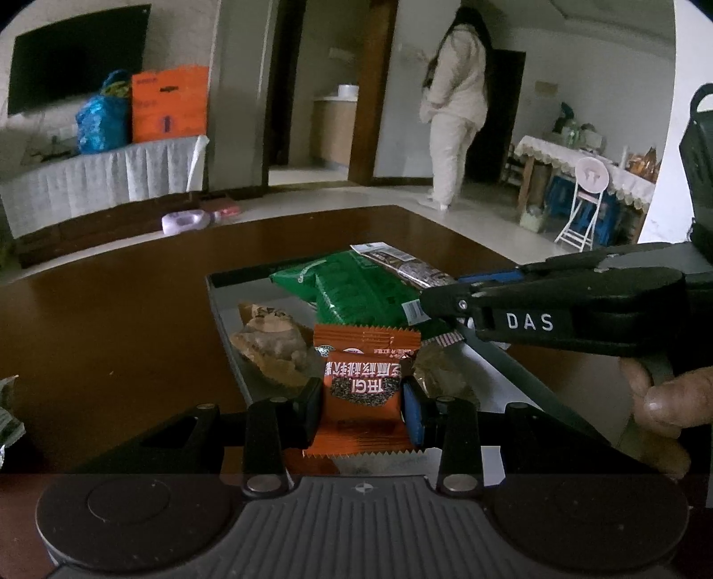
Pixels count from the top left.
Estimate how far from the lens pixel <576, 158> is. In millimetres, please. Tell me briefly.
2045 millimetres, roughly.
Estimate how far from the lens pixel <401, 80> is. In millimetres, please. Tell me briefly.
2674 millimetres, roughly.
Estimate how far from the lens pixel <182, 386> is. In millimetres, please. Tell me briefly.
224 millimetres, roughly.
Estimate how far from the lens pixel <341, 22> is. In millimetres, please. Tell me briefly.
2980 millimetres, roughly.
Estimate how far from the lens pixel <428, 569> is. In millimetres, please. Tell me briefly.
41 millimetres, roughly.
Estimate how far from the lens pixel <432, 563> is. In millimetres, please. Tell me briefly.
42 millimetres, roughly.
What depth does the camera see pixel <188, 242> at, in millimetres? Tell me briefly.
Maybe 432 millimetres.
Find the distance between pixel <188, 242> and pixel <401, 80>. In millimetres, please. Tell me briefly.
Looks like 3072 millimetres.
